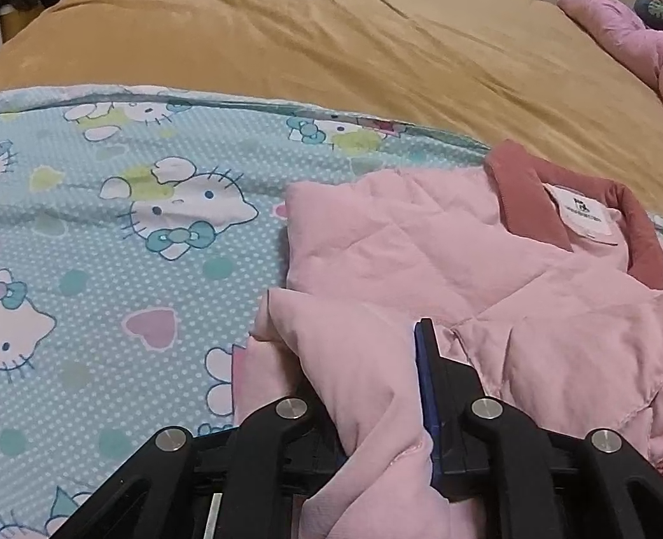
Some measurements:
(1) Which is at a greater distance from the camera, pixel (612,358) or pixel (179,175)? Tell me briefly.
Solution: Pixel (179,175) lies farther out.
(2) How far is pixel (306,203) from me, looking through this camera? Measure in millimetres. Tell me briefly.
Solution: It's about 237 millimetres away.
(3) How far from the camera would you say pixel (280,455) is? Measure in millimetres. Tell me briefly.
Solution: Roughly 71 millimetres from the viewpoint.
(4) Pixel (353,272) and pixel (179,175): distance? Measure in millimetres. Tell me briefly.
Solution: 177 millimetres or so.
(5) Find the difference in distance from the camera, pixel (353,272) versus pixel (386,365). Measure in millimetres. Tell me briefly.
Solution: Roughly 118 millimetres farther from the camera.
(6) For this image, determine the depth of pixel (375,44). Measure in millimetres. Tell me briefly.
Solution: Approximately 480 millimetres.
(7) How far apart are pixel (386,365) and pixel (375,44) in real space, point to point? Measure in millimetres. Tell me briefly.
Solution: I get 516 millimetres.
